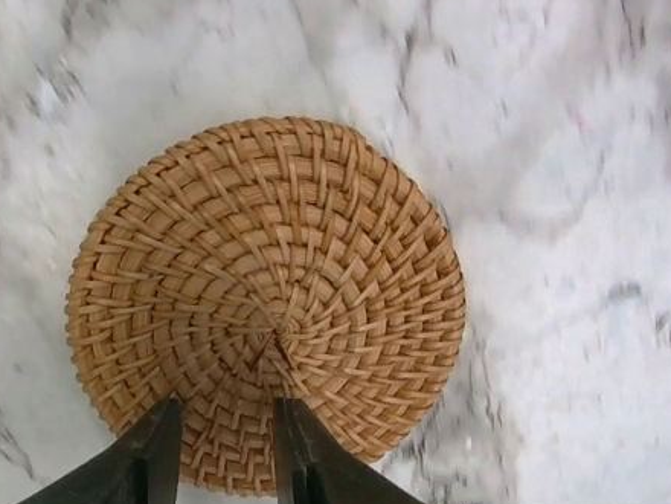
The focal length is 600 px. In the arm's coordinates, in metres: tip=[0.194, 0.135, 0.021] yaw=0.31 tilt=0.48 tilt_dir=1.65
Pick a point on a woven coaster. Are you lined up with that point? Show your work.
Woven coaster: at (270, 261)
Spot straight below the gripper: (225, 400)
Gap right in the image ~ 0.011 m
Gap up in the image ~ 0.035 m
Image right, in the arm's axes = (cos(yaw), sin(yaw)) = (cos(0.31), sin(0.31)) = (0.952, 0.305)
Image up, in the arm's axes = (-sin(yaw), cos(yaw)) = (-0.305, 0.952)
Move = gap right * image right + gap up * image up = 0.011 * (0.952, 0.305) + 0.035 * (-0.305, 0.952) = (0.000, 0.037) m
New position = tip + move = (0.194, 0.135) + (0.000, 0.037) = (0.194, 0.172) m
Distance to move = sqrt(0.000**2 + 0.037**2) = 0.037 m
Lined up (within 0.02 m)? 0.037 >= 0.02, so no
